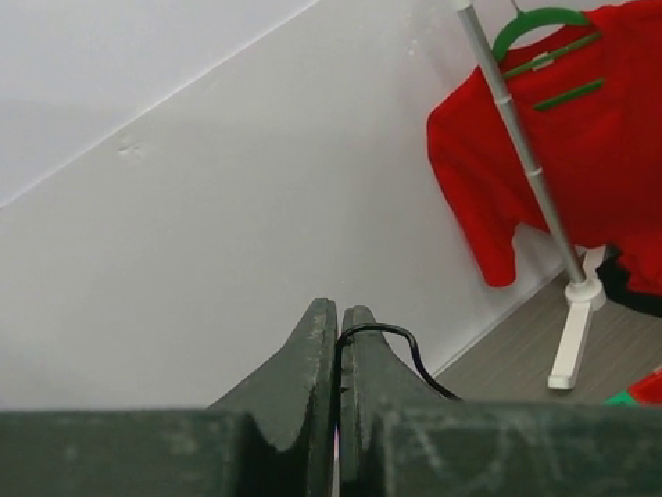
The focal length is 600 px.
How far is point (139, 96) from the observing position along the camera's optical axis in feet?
2.32

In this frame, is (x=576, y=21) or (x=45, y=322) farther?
(x=45, y=322)

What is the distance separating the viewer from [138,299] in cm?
77.2

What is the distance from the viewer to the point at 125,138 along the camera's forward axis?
28.09 inches

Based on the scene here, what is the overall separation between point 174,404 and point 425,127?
1.729 feet

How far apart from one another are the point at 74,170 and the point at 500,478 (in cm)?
74.3

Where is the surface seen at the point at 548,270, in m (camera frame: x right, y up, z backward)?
(0.375, -0.037, -1.022)

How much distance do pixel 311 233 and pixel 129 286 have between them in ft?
0.82

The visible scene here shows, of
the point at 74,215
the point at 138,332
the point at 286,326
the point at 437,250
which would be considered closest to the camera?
the point at 74,215

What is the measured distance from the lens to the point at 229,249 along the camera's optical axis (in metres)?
0.80

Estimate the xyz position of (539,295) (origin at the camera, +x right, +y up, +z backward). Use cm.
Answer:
(34.8, -7.7, -99.3)

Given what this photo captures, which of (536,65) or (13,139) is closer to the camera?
(13,139)

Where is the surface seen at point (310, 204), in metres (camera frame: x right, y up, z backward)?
(-0.028, 0.061, -0.829)

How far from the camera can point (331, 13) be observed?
76.6 centimetres

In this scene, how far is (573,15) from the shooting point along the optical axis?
65.9cm

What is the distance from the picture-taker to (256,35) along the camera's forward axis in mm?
740

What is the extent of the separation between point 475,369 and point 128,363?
51.5 centimetres

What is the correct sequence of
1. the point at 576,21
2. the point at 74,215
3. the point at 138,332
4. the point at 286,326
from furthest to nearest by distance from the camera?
the point at 286,326
the point at 138,332
the point at 74,215
the point at 576,21

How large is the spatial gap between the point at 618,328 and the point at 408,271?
31.4cm

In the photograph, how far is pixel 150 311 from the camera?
783 millimetres

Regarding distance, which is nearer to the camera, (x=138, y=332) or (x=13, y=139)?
(x=13, y=139)

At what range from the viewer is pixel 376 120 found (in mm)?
832
